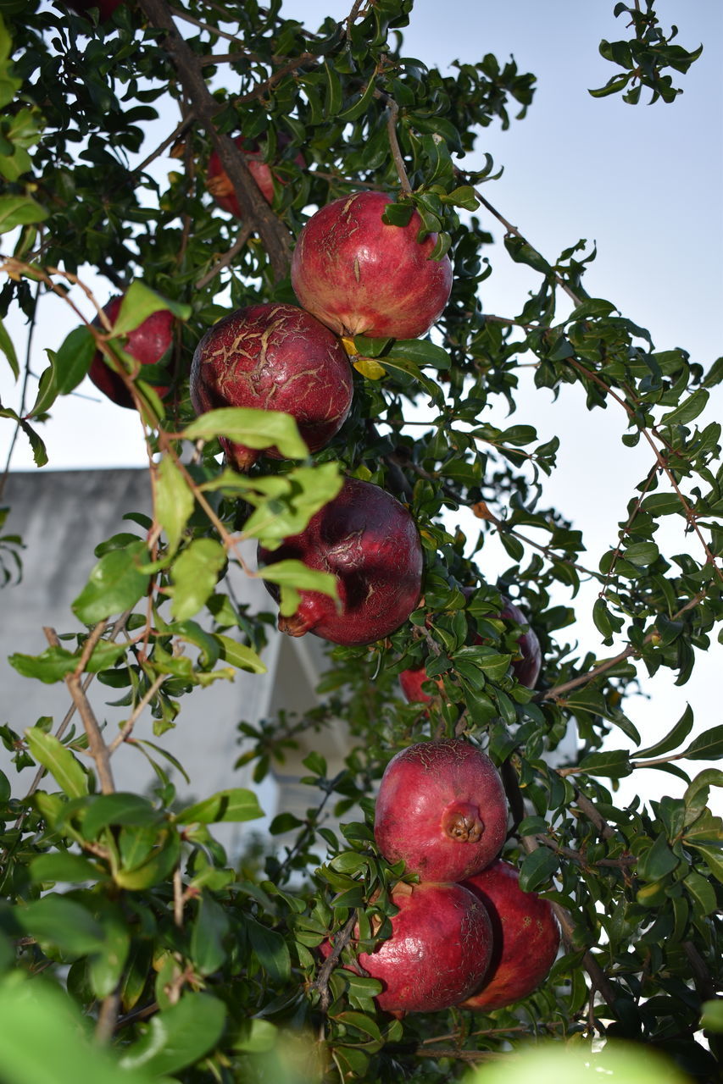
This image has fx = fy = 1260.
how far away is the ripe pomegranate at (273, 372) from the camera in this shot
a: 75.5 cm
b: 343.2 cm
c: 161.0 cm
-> a
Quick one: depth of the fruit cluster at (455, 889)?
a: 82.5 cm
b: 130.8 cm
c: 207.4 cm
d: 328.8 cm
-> a
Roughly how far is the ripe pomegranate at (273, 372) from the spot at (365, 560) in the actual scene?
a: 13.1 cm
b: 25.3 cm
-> a
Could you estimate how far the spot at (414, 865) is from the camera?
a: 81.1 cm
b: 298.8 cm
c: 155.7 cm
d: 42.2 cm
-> a
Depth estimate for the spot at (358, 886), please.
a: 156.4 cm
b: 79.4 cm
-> b
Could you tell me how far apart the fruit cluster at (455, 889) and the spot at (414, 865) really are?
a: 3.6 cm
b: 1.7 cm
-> a
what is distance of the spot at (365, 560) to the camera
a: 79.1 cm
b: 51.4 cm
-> a
